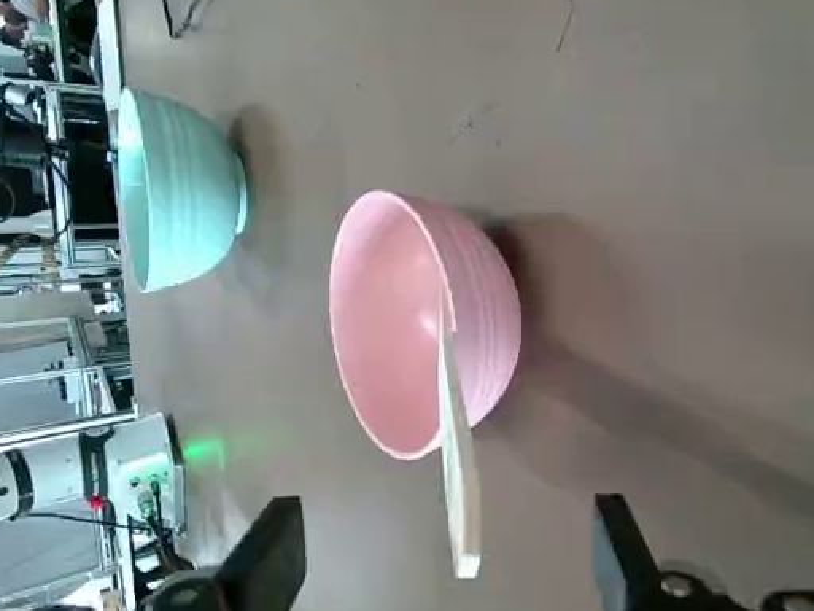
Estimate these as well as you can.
Input: Should the TCP slide left or right to align with the pink bowl located at (423, 326)?
Output: The pink bowl located at (423, 326)? left.
Input: After a 33 centimetres push forward along its pointing axis, is the end effector still shy of the pink bowl located at (423, 326)?
Output: No.
Input: Give the lateral move that would center the gripper on the wooden spoon located at (458, 457). (Unit: centimetres)
Output: Estimate: 0.2 centimetres right.
Input: Would you say the end effector should go up or down, in its camera view, to point directly at the pink bowl located at (423, 326)?
Output: Nudge it up.
